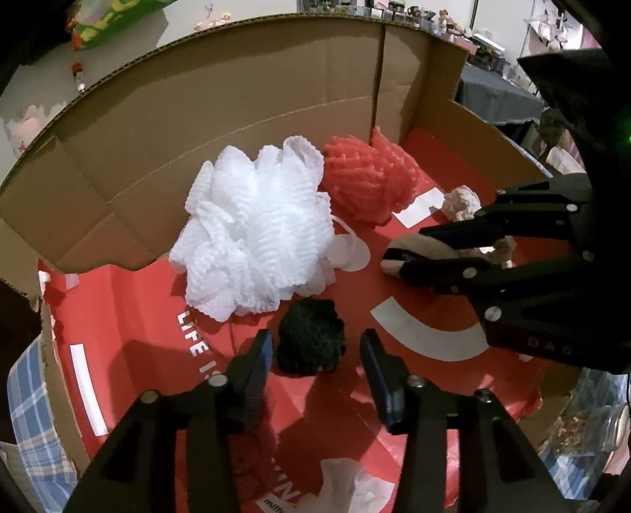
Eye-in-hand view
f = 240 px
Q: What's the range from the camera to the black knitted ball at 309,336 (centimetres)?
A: 10.5
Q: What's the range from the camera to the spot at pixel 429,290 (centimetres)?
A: 15.5
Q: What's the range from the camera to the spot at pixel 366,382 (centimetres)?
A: 12.7
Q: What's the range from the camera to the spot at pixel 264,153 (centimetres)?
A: 11.6
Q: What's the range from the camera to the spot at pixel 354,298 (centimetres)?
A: 15.1
